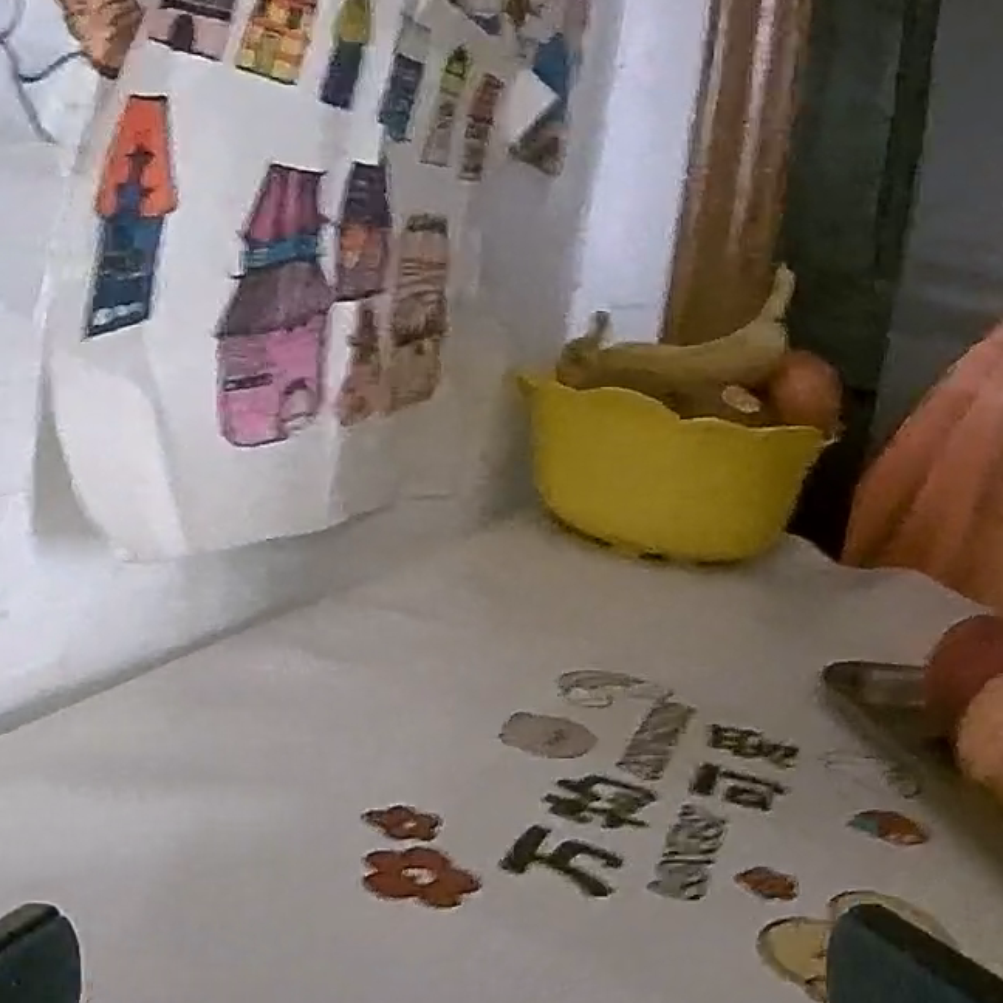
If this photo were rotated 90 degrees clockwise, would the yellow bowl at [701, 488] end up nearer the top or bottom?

bottom

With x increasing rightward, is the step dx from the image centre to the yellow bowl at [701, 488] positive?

yes

